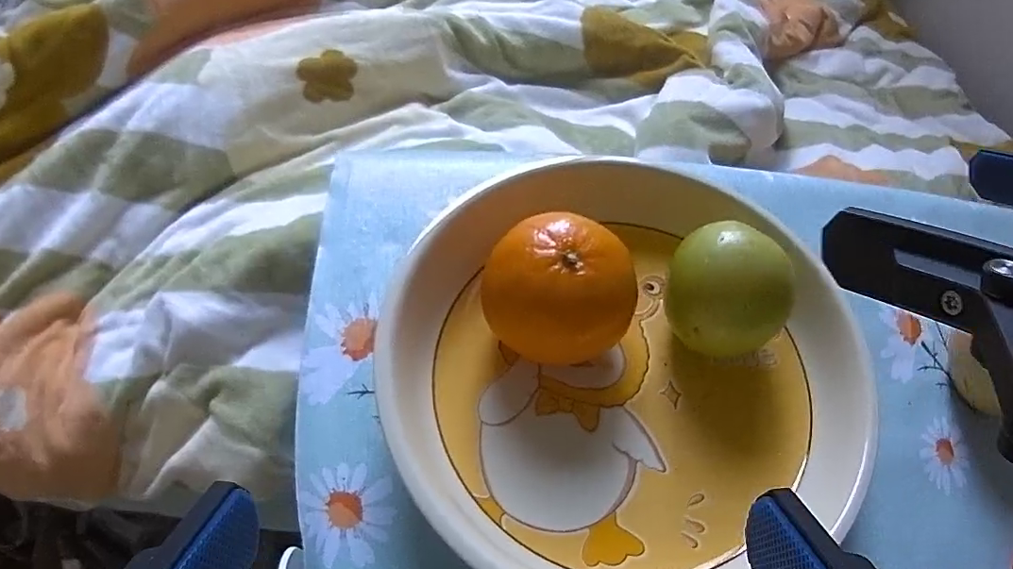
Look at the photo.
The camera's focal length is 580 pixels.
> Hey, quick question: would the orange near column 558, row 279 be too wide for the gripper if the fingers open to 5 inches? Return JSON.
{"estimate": false}
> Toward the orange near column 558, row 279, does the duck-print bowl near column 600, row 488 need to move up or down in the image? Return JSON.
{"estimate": "up"}
